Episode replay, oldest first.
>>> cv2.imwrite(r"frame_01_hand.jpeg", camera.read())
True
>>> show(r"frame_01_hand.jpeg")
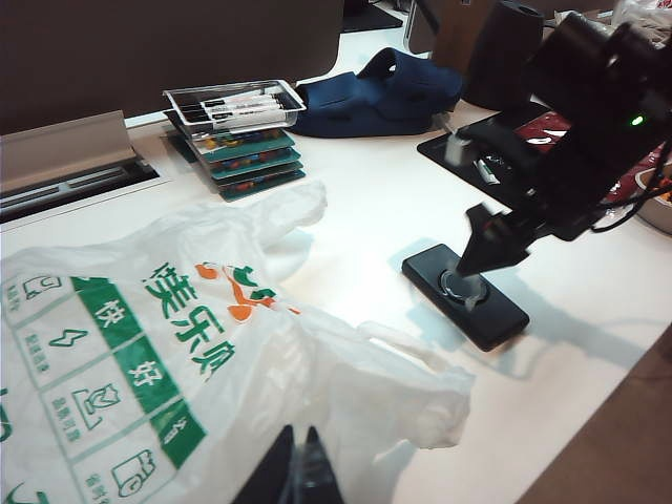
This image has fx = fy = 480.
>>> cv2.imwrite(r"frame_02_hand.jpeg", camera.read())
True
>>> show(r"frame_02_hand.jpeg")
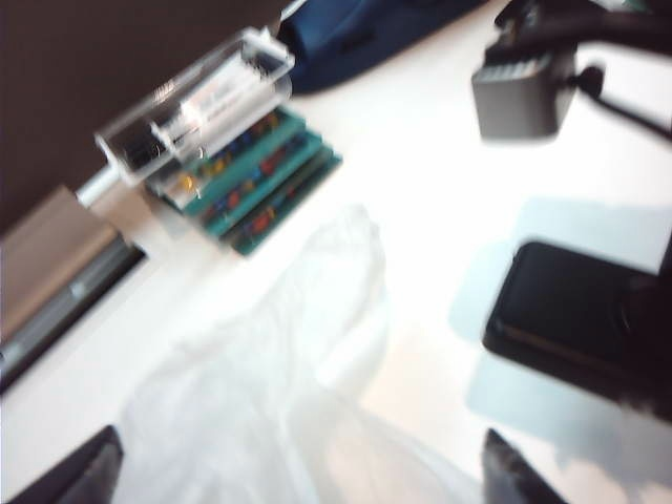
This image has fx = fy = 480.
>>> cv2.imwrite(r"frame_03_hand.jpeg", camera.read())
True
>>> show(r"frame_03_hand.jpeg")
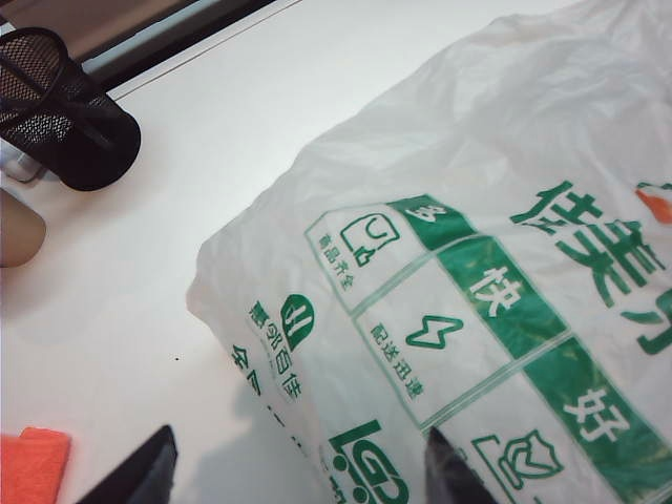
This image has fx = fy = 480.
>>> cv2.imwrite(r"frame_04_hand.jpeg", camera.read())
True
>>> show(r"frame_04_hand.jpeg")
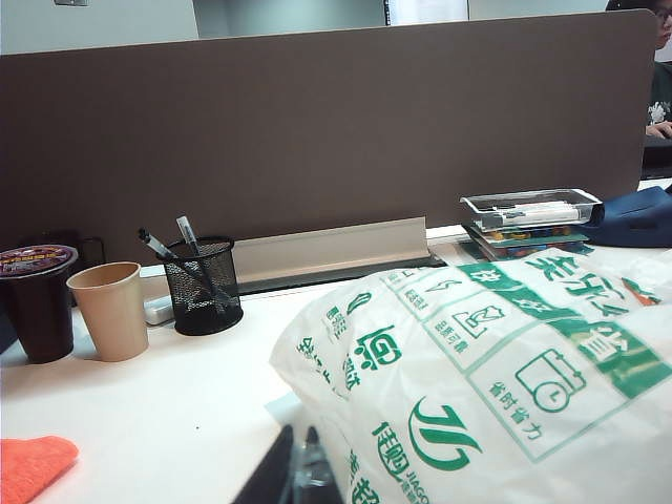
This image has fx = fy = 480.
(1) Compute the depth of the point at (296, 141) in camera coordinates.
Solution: About 73.3 centimetres
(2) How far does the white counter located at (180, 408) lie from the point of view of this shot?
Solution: About 43.6 centimetres
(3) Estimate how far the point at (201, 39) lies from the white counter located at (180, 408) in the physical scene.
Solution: About 49.6 centimetres
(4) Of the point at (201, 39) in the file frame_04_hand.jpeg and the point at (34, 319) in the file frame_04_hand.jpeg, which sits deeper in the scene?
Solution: The point at (201, 39) in the file frame_04_hand.jpeg
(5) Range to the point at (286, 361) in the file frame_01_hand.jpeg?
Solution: About 27.4 centimetres
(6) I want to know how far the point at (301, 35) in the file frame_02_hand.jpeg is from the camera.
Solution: About 49.3 centimetres
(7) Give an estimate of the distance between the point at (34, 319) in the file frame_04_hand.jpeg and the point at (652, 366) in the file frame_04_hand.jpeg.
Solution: About 55.5 centimetres
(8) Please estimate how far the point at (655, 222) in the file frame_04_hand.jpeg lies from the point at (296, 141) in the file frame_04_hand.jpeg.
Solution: About 54.5 centimetres
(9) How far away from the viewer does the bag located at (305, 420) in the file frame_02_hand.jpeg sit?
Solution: About 29.6 centimetres
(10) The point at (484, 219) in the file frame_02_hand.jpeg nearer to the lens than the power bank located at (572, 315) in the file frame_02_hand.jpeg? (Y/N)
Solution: N
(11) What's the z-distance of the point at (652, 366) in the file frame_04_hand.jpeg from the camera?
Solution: About 18.5 centimetres
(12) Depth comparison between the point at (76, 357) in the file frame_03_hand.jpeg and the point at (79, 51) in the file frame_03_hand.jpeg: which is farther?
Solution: The point at (79, 51) in the file frame_03_hand.jpeg
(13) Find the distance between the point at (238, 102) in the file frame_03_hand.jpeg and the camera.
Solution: About 42.1 centimetres
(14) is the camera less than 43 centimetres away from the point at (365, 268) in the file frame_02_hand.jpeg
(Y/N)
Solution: Y
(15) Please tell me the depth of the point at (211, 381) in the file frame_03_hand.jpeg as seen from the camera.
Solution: About 34.0 centimetres
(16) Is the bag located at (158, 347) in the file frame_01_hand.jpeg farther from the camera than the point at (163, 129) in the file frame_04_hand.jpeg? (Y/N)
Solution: N
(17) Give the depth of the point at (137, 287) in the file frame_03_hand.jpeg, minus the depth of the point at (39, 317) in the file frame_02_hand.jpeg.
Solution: -6.4 centimetres
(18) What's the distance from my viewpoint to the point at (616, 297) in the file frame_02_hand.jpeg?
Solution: About 18.5 centimetres
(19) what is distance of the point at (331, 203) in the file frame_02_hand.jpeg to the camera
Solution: About 40.7 centimetres
